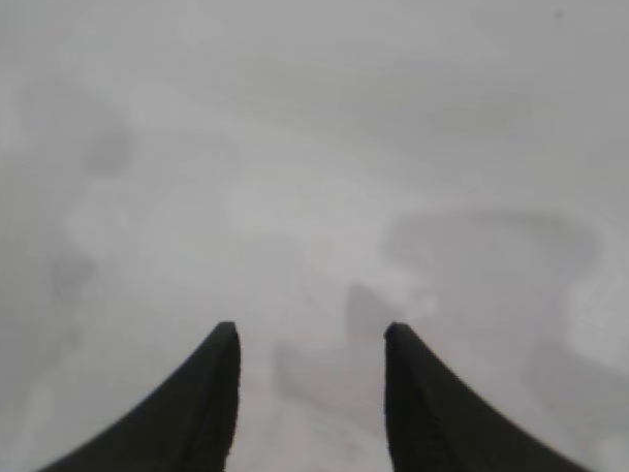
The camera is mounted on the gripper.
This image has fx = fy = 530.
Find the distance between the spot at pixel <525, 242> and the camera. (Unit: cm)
25.7

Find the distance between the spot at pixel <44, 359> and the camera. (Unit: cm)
32.2

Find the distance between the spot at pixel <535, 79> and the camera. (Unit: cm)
26.7

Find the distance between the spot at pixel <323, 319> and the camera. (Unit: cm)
28.2

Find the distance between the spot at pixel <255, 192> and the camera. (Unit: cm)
30.5

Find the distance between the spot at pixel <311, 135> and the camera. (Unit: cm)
30.0

